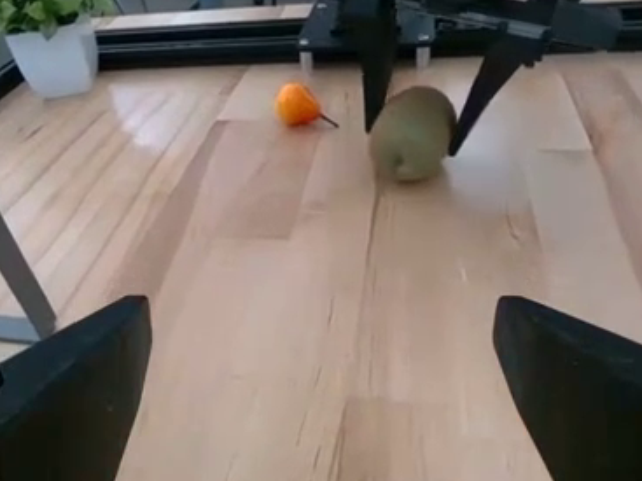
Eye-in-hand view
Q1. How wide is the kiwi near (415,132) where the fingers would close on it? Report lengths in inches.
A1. 2.1 in.

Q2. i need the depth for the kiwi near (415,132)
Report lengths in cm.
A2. 35.3 cm.

